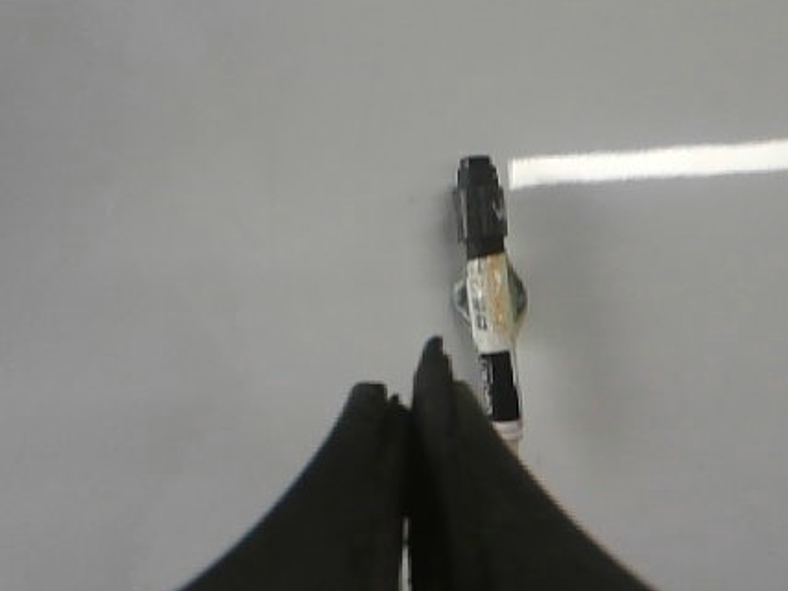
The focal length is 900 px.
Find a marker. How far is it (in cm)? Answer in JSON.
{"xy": [489, 292], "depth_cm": 35.3}
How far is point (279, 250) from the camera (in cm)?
38.1
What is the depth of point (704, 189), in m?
0.373
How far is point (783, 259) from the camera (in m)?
0.372
